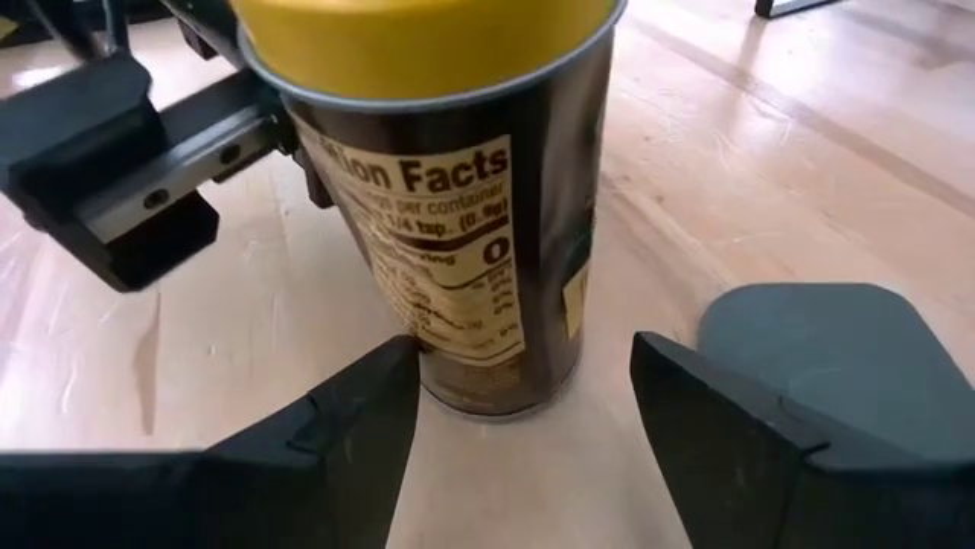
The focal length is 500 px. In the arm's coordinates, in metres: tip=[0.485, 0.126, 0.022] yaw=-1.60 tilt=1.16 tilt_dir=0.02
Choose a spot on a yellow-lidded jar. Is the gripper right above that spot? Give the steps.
Yellow-lidded jar: at (444, 200)
Spot straight below the gripper: (534, 359)
Error right in the picture ≈ -0.011 m
Error up in the picture ≈ -0.007 m, ignoring height (the point only appears above the landing spot because of the viewpoint)
Picture right, in the arm's axes = (cos(yaw), sin(yaw)) = (cos(-1.60), sin(-1.60)) = (-0.029, -1.000)
Picture up, in the arm's axes = (-sin(yaw), cos(yaw)) = (1.000, -0.029)
Move = error right · picture right + error up · picture up = -0.011 · (-0.029, -1.000) + (-0.007) · (1.000, -0.029) = (-0.007, 0.011) m
New position = tip + move = (0.485, 0.126) + (-0.007, 0.011) = (0.478, 0.137) m
Length of the move = √((-0.007)² + 0.011²) = 0.013 m
Lined up (within 0.02 m)? 0.013 < 0.02, so yes
